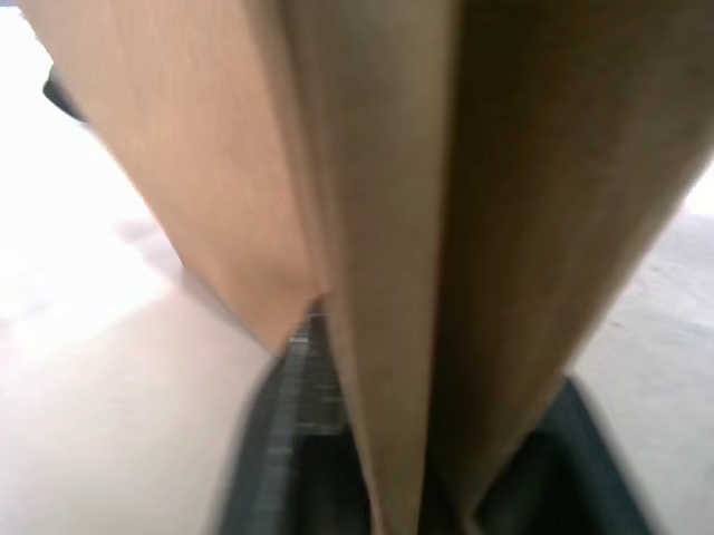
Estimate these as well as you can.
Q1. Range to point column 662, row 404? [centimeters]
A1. 14.3 centimeters

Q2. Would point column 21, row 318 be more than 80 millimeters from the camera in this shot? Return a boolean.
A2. True

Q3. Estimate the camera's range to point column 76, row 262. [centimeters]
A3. 22.0 centimeters

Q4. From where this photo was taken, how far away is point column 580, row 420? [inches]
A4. 2.3 inches

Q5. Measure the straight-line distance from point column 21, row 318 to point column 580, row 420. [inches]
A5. 8.3 inches

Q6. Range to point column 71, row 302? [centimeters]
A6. 19.3 centimeters

